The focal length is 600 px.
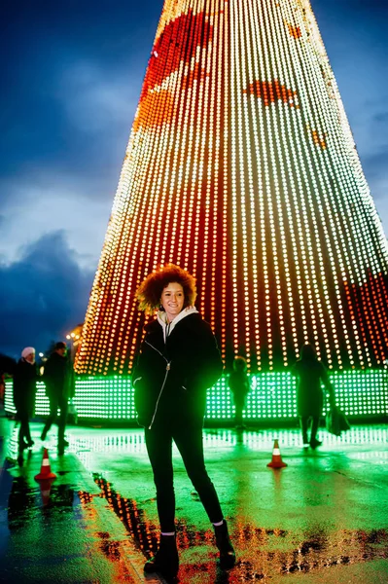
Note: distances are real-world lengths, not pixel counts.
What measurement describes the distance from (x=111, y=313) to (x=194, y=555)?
12142mm

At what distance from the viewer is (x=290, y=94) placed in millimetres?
16656

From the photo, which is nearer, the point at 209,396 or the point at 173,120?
the point at 209,396

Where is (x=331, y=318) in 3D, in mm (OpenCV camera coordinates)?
(3361, 656, 14594)

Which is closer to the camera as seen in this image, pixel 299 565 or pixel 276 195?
pixel 299 565

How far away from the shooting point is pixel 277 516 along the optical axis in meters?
5.05

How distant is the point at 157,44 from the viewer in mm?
18953

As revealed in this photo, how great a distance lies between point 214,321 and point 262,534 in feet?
32.9

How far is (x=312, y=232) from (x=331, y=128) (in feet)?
12.0

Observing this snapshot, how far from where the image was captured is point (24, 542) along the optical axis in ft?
14.2

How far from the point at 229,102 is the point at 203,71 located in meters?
1.45

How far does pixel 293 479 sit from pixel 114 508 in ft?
7.66

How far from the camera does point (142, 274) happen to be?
612 inches

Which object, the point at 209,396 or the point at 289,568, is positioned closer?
the point at 289,568

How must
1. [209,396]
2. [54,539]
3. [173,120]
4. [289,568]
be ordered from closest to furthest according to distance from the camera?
[289,568] < [54,539] < [209,396] < [173,120]

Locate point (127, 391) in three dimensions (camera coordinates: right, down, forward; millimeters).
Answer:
(-1647, 2483, 14828)

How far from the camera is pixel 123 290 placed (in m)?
15.8

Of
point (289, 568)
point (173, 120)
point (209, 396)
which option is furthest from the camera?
point (173, 120)

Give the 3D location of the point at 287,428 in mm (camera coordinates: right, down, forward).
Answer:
(2160, 3161, 13773)

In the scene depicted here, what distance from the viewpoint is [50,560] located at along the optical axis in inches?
153

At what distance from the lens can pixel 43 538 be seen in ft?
14.5

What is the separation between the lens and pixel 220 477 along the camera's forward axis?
6953mm

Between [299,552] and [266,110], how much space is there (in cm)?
1410
